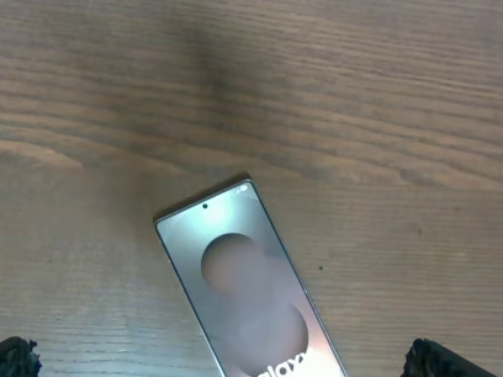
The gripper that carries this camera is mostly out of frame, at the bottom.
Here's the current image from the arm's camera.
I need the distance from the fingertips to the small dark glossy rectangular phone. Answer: roughly 18.0 cm
